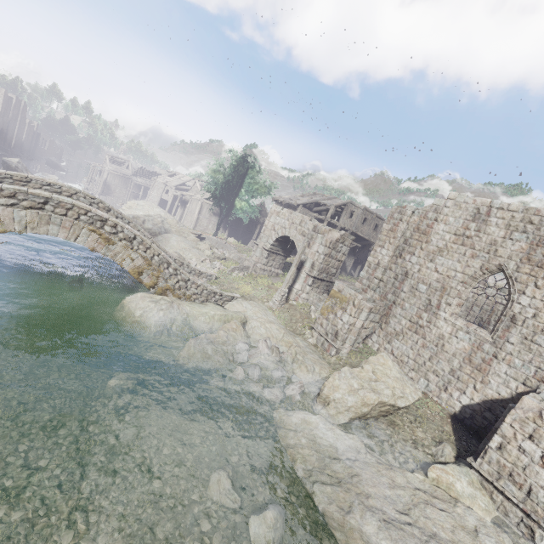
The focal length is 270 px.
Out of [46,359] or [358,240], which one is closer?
[46,359]

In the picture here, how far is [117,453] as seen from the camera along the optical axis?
739 centimetres

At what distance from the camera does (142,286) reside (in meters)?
16.9

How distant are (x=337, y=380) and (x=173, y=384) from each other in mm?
6392

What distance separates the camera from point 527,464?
8320 mm

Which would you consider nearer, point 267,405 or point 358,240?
point 267,405

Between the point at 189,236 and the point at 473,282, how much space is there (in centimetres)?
2658

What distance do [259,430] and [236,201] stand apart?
113 ft

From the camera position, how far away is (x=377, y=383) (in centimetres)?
1086

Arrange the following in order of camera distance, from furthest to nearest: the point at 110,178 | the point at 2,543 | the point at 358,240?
the point at 110,178
the point at 358,240
the point at 2,543

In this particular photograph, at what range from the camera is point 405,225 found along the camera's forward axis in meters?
15.7

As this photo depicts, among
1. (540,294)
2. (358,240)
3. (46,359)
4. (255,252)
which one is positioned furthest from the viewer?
(358,240)

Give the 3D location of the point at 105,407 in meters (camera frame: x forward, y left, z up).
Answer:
(8.59, 5.25, -4.28)

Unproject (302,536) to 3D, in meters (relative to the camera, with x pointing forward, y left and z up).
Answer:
(6.77, -0.75, -6.59)

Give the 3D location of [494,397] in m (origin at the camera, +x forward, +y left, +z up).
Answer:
(11.43, -9.34, -5.27)

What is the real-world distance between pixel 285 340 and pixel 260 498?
8124mm

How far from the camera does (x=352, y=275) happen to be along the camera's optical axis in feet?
129

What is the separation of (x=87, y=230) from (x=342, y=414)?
13.0 m

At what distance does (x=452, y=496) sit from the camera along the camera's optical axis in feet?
27.6

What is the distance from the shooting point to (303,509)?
7379mm

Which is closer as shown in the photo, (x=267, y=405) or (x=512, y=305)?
(x=267, y=405)

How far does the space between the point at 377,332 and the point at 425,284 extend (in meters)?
3.80

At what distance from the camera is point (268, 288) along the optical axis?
2136cm
